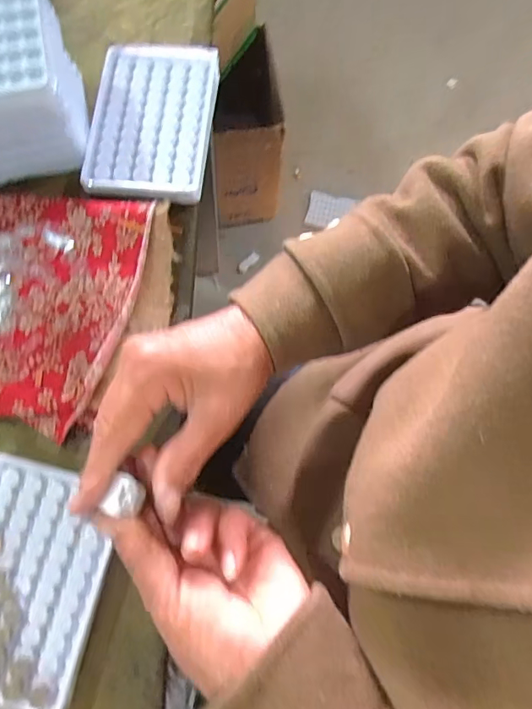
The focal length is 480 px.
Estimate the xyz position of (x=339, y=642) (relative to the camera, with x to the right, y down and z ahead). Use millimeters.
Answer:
(33, 134, 240)

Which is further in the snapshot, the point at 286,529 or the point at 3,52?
the point at 286,529

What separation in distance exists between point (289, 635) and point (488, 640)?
3.29 inches

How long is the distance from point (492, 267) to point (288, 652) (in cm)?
23.8

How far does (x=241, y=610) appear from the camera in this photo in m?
0.241

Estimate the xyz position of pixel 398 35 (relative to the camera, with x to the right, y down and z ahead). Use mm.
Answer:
(336, -816, 1190)

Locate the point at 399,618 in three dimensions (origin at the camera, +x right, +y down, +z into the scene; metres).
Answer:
(0.059, 0.118, 0.231)

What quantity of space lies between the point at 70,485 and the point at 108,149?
254 millimetres

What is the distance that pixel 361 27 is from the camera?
111.6 centimetres

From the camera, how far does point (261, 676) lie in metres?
0.223

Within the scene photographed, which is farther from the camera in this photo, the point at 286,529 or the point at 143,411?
the point at 286,529

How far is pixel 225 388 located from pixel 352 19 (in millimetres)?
1172

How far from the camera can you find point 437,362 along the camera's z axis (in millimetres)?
258

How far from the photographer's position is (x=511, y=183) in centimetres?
27.0

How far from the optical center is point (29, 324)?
13.27 inches

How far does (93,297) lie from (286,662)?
0.254 metres

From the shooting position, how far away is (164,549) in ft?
0.810

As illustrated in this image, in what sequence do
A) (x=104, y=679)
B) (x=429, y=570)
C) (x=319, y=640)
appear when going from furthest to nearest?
(x=104, y=679) > (x=319, y=640) > (x=429, y=570)

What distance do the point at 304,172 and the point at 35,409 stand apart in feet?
3.803

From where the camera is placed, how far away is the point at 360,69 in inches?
46.99

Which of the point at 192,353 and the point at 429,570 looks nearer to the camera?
the point at 429,570

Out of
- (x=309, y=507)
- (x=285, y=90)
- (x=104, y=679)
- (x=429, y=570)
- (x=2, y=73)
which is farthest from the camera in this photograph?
(x=285, y=90)

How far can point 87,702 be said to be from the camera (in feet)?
1.000
